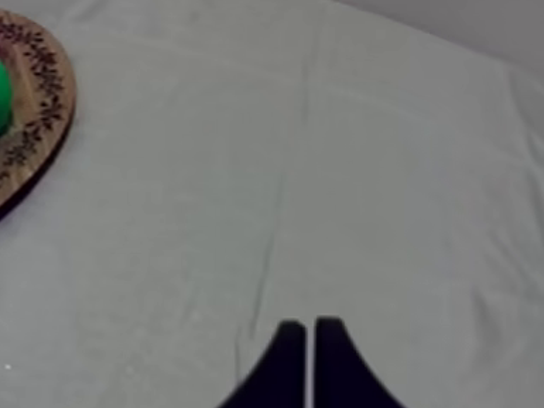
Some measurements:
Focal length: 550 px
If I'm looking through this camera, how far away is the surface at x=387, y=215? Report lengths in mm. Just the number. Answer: 379
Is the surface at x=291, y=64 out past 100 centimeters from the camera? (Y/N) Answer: N.
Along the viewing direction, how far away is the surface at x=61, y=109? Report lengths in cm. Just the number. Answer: 37.5
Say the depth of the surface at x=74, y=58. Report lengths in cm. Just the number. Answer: 43.8
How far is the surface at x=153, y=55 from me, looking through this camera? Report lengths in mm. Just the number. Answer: 463
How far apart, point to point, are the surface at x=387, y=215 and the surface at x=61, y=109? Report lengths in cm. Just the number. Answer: 24.7
